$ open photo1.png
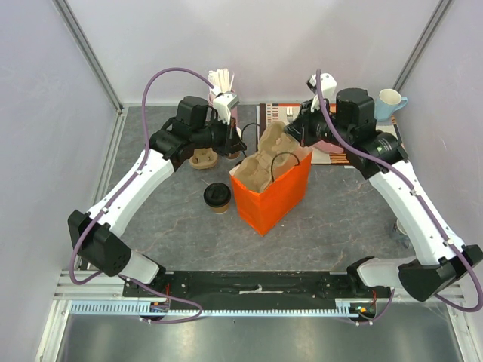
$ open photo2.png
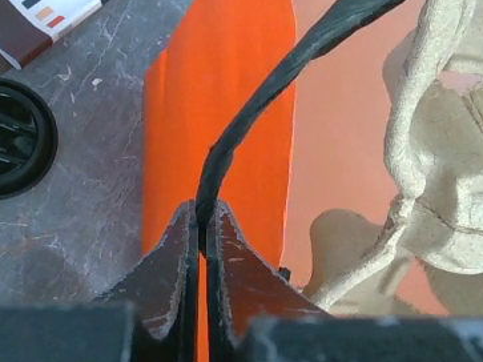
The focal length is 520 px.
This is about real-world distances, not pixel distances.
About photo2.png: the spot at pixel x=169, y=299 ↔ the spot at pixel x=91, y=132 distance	34.2 cm
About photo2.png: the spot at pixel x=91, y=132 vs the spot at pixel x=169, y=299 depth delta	32.0 cm
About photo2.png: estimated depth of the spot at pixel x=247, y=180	19.4 cm
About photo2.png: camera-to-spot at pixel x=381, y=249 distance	15.2 cm
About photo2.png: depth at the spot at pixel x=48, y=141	37.4 cm
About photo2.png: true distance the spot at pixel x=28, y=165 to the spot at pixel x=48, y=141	2.4 cm
